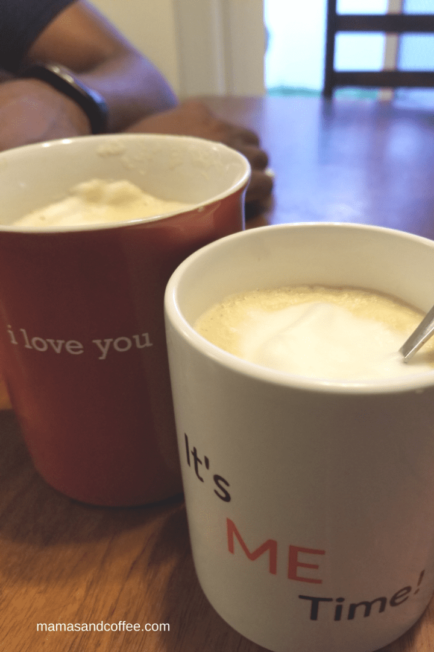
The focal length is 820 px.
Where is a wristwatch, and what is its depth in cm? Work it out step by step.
Location: (72, 92)
Endpoints: (34, 63), (106, 119)
Apparent span = sqrt((106 - 34)^2 + (119 - 63)^2) = 91 px
Actual span ≈ 5.8 cm
Depth = focal length * actual span / apparent span = 820 * 5.8 / 91 = 52.3 cm
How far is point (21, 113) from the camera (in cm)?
48.0
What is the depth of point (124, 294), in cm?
32.4
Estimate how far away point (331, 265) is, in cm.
34.0
